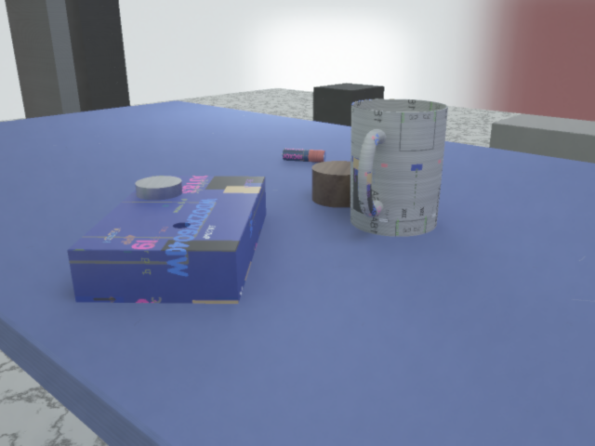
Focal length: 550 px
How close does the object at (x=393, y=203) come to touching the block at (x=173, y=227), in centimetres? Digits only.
7.1

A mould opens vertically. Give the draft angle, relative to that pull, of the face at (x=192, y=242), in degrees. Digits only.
90

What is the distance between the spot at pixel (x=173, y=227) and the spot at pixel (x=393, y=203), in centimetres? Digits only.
16.5

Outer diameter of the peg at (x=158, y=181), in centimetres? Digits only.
3.4

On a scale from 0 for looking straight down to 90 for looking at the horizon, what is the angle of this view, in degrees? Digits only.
70

